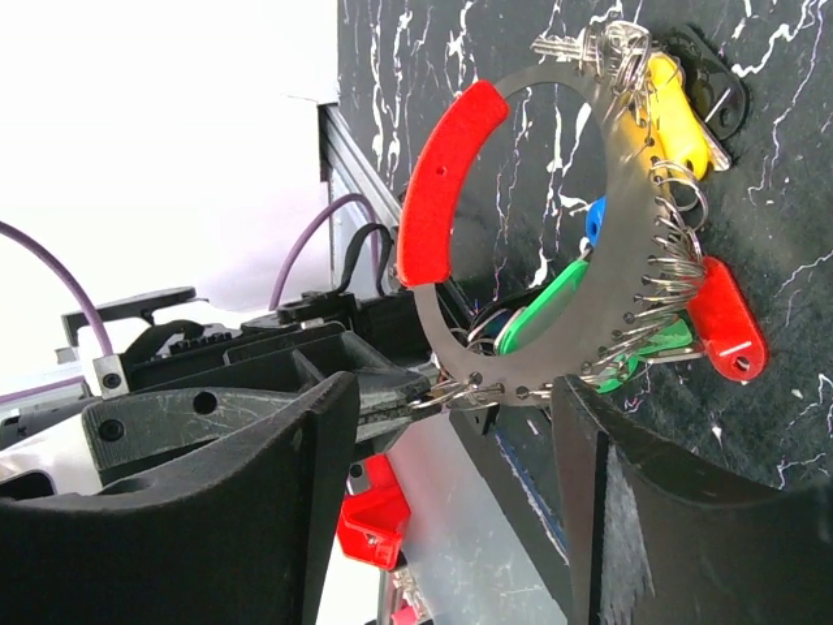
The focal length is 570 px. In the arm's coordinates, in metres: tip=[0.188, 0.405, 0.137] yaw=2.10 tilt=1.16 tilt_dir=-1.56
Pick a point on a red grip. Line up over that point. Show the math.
Red grip: pixel (478, 111)
Going straight down, the gripper lands at: (747, 310)
Error right in the picture ≈ -0.064 m
Error up in the picture ≈ 0.065 m
Picture right, in the arm's axes = (cos(yaw), sin(yaw)) = (cos(2.10), sin(2.10)) = (-0.505, 0.863)
Picture up, in the arm's axes = (-sin(yaw), cos(yaw)) = (-0.863, -0.505)
Move = error right × picture right + error up × picture up = -0.064 × (-0.505, 0.863) + 0.065 × (-0.863, -0.505) = (-0.024, -0.088) m
Target = tip + move = (0.188, 0.405) + (-0.024, -0.088) = (0.164, 0.317) m
Length of the move = √((-0.024)² + (-0.088)²) = 0.091 m
Lined up before moving (within 0.02 m)? 0.091 ≥ 0.02, so no
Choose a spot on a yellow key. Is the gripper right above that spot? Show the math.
Yellow key: pixel (677, 129)
Going straight down, the gripper lands at: (747, 310)
Error right in the picture ≈ -0.037 m
Error up in the picture ≈ 0.058 m
Picture right, in the arm's axes = (cos(yaw), sin(yaw)) = (cos(2.10), sin(2.10)) = (-0.505, 0.863)
Picture up, in the arm's axes = (-sin(yaw), cos(yaw)) = (-0.863, -0.505)
Move = error right × picture right + error up × picture up = -0.037 × (-0.505, 0.863) + 0.058 × (-0.863, -0.505) = (-0.031, -0.061) m
Target = tip + move = (0.188, 0.405) + (-0.031, -0.061) = (0.157, 0.344) m
Length of the move = √((-0.031)² + (-0.061)²) = 0.068 m
Lined up (within 0.02 m)? 0.068 ≥ 0.02, so no
